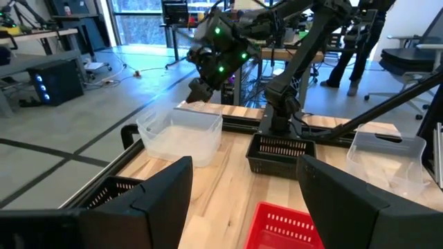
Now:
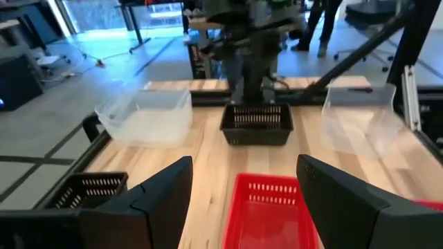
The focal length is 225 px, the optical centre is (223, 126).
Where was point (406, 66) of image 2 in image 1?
[439, 123]
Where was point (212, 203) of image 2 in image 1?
[229, 226]
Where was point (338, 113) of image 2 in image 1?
[364, 158]
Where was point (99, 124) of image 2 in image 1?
[136, 133]
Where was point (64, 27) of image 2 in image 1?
[112, 38]
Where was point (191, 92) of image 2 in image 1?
[223, 116]
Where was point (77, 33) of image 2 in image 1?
[122, 45]
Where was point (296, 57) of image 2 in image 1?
[325, 92]
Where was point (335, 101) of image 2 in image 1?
[361, 145]
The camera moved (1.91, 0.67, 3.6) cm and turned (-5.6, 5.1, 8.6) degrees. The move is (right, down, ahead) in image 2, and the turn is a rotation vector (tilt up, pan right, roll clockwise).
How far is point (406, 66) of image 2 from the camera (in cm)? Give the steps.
Same point in image 1: (439, 123)
Lens distortion: small
With the camera's turn undone = (439, 123) rotated by (5.6, -5.1, -8.6) degrees = (402, 73)
Shift in y = 73 − 66 = 7 px, too small to triangulate
Estimated depth ≈ 53.2 cm
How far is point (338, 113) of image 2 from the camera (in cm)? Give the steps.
Same point in image 1: (364, 158)
Lens distortion: small
With the camera's turn undone = (364, 158) rotated by (5.6, -5.1, -8.6) degrees = (338, 116)
Shift in y = 116 − 113 = 3 px, too small to triangulate
Estimated depth ≈ 59.2 cm
